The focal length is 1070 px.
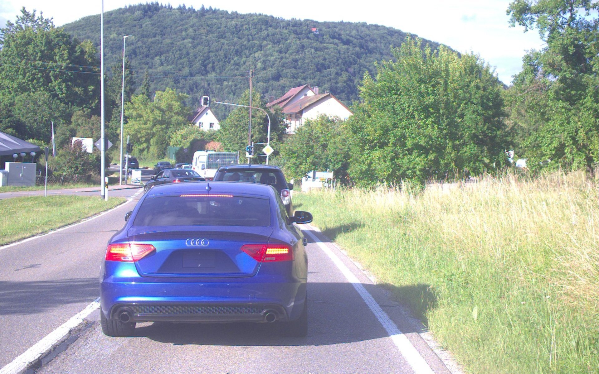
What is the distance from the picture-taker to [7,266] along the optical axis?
16.3 m

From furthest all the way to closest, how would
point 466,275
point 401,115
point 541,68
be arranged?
point 401,115, point 541,68, point 466,275

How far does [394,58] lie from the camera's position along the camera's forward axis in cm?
4363

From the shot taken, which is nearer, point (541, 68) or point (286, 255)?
point (286, 255)

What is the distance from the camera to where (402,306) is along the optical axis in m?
12.0

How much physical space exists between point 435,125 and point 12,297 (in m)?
31.2

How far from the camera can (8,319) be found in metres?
10.7

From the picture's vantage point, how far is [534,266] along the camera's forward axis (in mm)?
14403

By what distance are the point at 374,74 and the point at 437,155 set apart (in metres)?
4.27

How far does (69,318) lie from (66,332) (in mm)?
959

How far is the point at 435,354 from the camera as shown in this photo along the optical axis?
891 centimetres

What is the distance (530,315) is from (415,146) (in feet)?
107

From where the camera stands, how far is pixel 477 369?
7895 mm

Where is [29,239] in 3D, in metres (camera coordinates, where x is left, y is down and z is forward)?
(5.62, 1.17, 22.40)

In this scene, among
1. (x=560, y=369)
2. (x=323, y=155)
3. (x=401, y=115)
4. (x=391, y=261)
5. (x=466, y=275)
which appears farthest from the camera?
(x=323, y=155)

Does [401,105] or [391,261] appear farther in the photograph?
[401,105]

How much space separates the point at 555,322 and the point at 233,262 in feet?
9.09

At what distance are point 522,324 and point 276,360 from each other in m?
2.21

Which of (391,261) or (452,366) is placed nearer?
(452,366)

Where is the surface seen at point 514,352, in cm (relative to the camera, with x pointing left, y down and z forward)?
(-166, 129, 816)

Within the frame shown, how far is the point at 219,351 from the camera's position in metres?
8.97

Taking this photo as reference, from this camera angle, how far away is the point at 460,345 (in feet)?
29.0

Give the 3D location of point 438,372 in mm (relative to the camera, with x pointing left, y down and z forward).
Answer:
(-1066, 1423, 8069)
